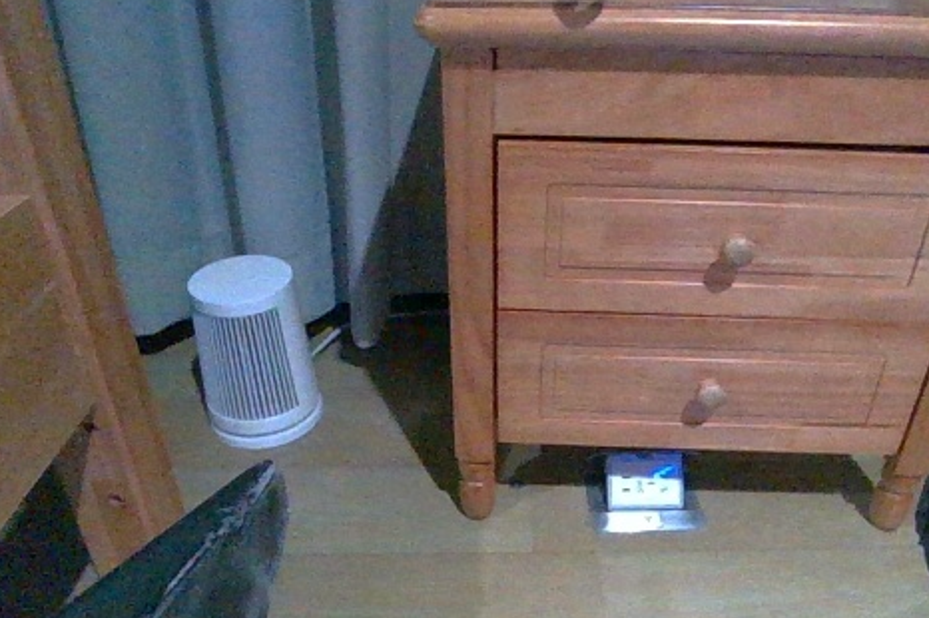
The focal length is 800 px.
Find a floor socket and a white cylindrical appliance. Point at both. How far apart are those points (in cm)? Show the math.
Floor socket: at (644, 487), depth ≈ 79.3 cm
White cylindrical appliance: at (256, 349), depth ≈ 85.5 cm
Difference across the image ≈ 43.1 cm
Depth difference = 85.5 - 79.3 = 6.2 cm
Distance = sqrt(difference across the image^2 + depth difference^2) = sqrt(43.1^2 + 6.2^2) = 43.5 cm
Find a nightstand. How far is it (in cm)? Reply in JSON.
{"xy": [750, 240], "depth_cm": 61.9}
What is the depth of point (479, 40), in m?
0.53
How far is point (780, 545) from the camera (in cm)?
78.5
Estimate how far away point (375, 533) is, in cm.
79.4
